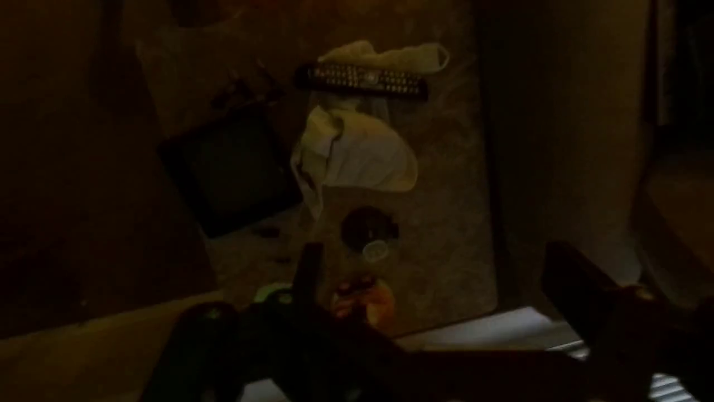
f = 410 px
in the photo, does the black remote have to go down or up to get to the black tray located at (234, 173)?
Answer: down
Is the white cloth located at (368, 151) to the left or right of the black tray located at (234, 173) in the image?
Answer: right
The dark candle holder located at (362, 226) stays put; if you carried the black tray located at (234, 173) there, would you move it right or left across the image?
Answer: right
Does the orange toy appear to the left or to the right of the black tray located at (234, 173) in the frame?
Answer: right
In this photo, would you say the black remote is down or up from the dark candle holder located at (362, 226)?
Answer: up
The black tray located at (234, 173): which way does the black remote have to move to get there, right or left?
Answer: left
